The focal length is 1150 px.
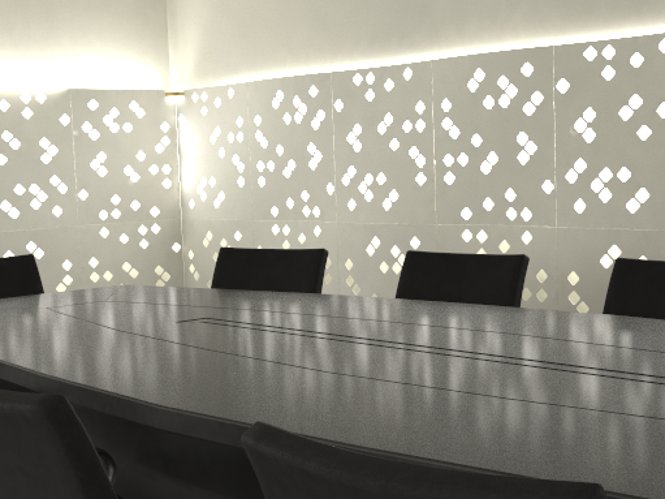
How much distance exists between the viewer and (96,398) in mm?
1958

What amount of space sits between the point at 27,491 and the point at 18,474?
0.08 ft

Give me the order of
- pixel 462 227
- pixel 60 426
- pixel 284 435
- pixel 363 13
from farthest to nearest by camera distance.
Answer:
1. pixel 363 13
2. pixel 462 227
3. pixel 60 426
4. pixel 284 435

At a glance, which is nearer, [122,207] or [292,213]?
[292,213]

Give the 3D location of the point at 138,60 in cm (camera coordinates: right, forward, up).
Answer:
(-99, 593, 96)

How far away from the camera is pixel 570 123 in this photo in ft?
13.5

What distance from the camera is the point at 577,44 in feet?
13.4

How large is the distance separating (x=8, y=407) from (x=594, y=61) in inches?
120

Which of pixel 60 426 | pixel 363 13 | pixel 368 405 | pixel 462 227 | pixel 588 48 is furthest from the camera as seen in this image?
pixel 363 13

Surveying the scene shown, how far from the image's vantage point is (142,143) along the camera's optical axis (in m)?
5.79

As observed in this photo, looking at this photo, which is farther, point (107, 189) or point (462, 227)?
point (107, 189)

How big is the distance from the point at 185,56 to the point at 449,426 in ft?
15.2

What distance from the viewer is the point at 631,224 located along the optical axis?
3.93 metres

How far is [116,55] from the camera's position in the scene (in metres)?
5.84

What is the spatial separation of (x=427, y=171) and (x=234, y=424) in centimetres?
308

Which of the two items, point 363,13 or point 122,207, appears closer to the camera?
point 363,13

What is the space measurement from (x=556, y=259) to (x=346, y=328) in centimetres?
185

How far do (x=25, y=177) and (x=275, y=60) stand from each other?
1279 mm

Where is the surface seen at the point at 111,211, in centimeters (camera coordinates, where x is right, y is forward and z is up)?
(-109, 570, 19)

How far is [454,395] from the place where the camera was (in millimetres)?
1789

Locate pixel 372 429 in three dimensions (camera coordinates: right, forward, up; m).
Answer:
(0.06, 1.58, -0.25)

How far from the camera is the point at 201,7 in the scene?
5.81 m

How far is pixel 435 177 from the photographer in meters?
4.62
